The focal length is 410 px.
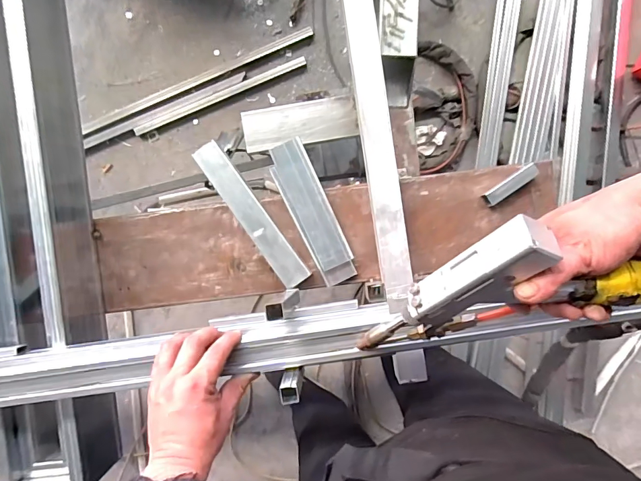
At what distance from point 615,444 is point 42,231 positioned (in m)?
1.566

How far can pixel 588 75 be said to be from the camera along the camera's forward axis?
1.219 metres

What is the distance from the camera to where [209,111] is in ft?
4.201

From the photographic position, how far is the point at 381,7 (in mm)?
608

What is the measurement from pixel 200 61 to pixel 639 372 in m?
1.673

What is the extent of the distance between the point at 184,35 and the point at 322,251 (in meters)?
1.026

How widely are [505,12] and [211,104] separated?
944 millimetres

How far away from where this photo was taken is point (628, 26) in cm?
121.0

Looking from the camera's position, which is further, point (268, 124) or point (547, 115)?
point (547, 115)

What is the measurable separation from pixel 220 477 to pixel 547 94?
1.569 metres

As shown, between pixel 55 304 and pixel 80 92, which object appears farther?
pixel 80 92

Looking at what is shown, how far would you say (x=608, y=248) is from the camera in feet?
1.068

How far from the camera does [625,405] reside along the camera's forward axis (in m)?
1.268

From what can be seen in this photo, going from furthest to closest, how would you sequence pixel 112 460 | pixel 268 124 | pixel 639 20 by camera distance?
pixel 639 20
pixel 268 124
pixel 112 460

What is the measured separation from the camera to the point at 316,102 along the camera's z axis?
77.2 cm

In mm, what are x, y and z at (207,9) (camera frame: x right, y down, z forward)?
(-353, -719, 1277)

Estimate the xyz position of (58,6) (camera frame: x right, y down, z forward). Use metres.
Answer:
(-0.390, -0.349, 0.612)

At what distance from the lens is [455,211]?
619mm

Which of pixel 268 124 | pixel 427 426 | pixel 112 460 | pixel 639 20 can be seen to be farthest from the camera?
pixel 639 20

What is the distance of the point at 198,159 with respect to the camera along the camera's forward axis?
58.5 centimetres

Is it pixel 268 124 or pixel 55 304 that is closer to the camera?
pixel 55 304

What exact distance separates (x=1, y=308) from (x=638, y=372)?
5.327 feet

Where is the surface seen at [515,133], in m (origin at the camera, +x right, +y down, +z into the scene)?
(0.593, -0.324, 1.249)
